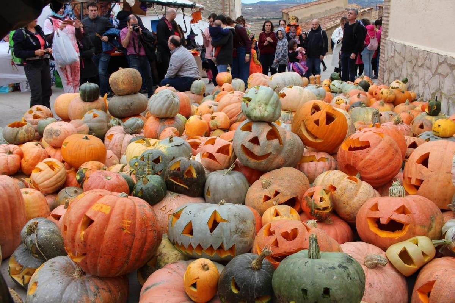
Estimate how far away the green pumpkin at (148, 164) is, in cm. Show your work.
Edge pixels: (130, 161), (170, 161)
Real size: about 38.1 cm
Apparent size = 170 - 130 = 40 px
Focal length: about 380 px
Depth = focal length * real size / apparent size = 380 * 38.1 / 40 = 361.9 cm
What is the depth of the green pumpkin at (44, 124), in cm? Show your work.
Edge pixels: (54, 117), (38, 134)
Real size: about 31.0 cm
Apparent size = sqrt((54 - 38)^2 + (134 - 117)^2) = 23 px
Depth = focal length * real size / apparent size = 380 * 31.0 / 23 = 512.2 cm
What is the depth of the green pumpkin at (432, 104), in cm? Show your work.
Edge pixels: (436, 96), (436, 116)
Real size: about 25.5 cm
Apparent size = 116 - 96 = 20 px
Depth = focal length * real size / apparent size = 380 * 25.5 / 20 = 484.5 cm
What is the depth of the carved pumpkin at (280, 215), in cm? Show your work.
Edge pixels: (261, 220), (299, 214)
Real size: about 29.0 cm
Apparent size = sqrt((299 - 261)^2 + (220 - 214)^2) = 38 px
Depth = focal length * real size / apparent size = 380 * 29.0 / 38 = 290.0 cm
